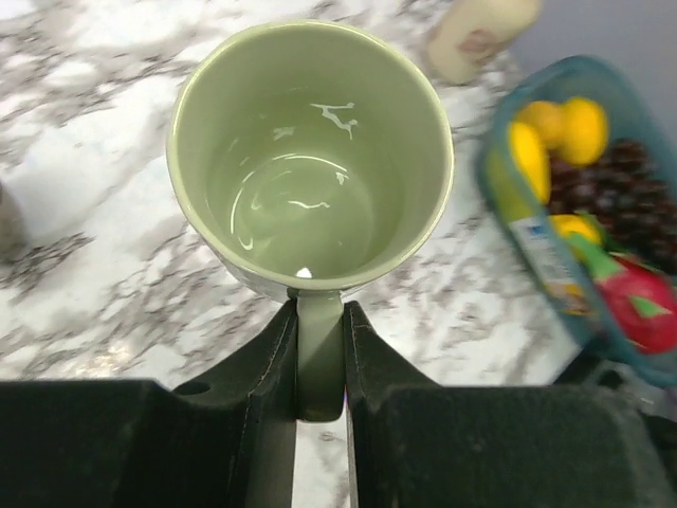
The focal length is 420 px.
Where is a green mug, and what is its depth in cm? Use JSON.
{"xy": [311, 152], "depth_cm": 18.7}
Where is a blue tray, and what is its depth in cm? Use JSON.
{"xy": [586, 76], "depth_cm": 50.5}
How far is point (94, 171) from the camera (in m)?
0.347
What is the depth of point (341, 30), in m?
0.138
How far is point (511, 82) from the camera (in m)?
0.558
